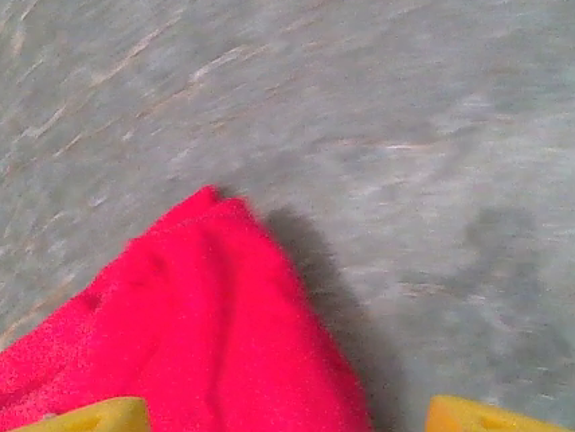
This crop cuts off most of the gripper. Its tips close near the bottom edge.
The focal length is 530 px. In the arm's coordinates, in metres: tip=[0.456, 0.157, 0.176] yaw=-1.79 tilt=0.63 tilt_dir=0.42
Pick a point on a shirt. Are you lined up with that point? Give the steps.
Shirt: pixel (212, 376)
Where the gripper would land if lowered straight down: (424, 312)
Offset right in the picture ≈ -0.078 m
Offset up in the picture ≈ -0.024 m
Picture right, in the arm's axes = (cos(yaw), sin(yaw)) = (cos(-1.79), sin(-1.79)) = (-0.217, -0.976)
Picture up, in the arm's axes = (-sin(yaw), cos(yaw)) = (0.976, -0.217)
Move = offset right · picture right + offset up · picture up = -0.078 · (-0.217, -0.976) + (-0.024) · (0.976, -0.217) = (-0.006, 0.081) m
Target = tip + move = (0.456, 0.157) + (-0.006, 0.081) = (0.450, 0.238) m
Distance to move = √((-0.006)² + 0.081²) = 0.081 m
Lined up (within 0.02 m)? 0.081 ≥ 0.02, so no
